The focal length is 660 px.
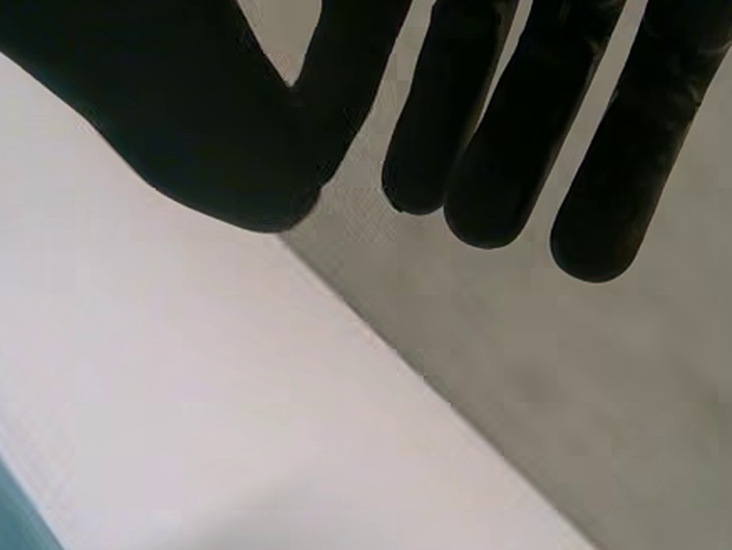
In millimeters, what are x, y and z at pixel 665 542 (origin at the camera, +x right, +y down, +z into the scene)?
(247, 220, 535)

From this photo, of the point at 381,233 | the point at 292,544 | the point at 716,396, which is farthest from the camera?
the point at 381,233

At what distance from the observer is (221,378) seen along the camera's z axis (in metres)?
0.464

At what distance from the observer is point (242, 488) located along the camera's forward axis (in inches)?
15.83

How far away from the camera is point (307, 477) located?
1.431 feet

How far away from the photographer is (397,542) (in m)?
0.432

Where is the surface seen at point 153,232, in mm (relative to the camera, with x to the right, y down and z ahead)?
(-175, -36, 552)

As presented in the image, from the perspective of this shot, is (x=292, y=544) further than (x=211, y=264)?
No

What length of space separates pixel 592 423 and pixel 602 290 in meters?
0.114

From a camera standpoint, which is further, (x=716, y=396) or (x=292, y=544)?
(x=716, y=396)

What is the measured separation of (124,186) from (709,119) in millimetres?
493

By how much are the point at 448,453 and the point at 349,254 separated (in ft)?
0.737

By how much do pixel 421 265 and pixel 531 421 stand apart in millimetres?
175

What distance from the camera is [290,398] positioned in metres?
0.486

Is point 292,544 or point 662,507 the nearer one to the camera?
point 292,544

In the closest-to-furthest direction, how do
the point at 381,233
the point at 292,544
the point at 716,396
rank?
the point at 292,544 < the point at 716,396 < the point at 381,233

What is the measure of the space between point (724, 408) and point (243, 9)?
0.614 m

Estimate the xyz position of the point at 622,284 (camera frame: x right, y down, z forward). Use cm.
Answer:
(21.7, 0.8, 55.0)

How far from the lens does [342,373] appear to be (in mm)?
549

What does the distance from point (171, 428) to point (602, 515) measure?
37.0 cm

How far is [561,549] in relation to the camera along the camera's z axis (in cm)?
52.2

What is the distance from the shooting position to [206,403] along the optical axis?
0.440 metres

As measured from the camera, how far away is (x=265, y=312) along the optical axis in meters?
0.555
